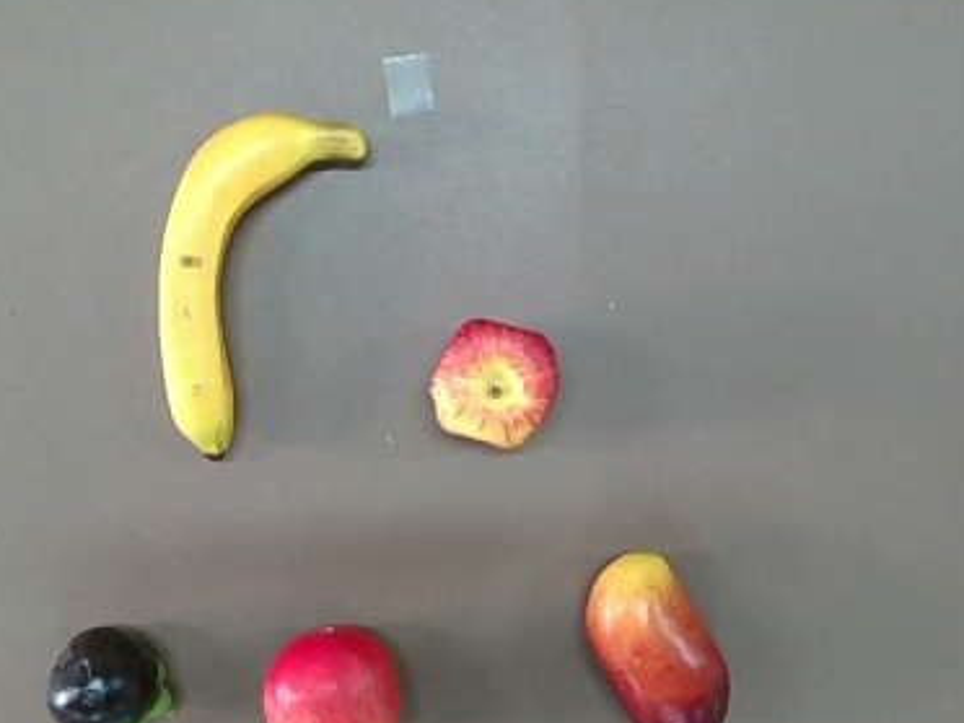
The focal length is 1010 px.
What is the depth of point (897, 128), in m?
0.537
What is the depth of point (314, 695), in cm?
53.8
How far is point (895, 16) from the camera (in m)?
0.525
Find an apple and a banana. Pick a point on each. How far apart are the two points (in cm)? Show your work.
Apple: at (496, 384), depth ≈ 50.5 cm
Banana: at (260, 151), depth ≈ 51.2 cm
Gap across the image ≈ 17.0 cm
Depth gap = 51.2 - 50.5 = 0.7 cm
Total distance = √(gap across the image² + depth gap²) = √(17.0² + 0.7²) = 17.0 cm
